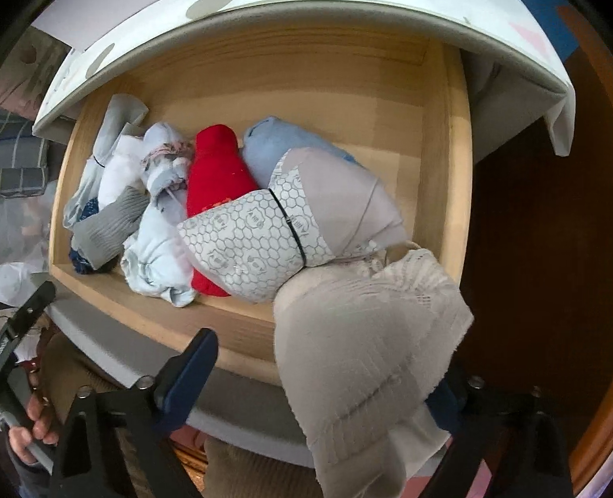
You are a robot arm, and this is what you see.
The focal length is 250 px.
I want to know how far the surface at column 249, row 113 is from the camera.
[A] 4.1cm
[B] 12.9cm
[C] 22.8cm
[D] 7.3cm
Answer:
[C]
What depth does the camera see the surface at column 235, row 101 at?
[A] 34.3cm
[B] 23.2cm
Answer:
[B]
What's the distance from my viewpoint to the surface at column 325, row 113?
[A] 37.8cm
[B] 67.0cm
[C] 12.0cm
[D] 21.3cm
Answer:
[D]
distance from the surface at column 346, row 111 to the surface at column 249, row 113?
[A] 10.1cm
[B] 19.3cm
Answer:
[A]
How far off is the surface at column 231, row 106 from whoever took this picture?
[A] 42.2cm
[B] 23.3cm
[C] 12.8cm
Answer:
[B]
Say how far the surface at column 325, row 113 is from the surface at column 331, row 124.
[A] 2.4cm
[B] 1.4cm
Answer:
[B]
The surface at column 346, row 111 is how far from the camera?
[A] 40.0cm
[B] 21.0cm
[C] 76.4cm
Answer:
[B]
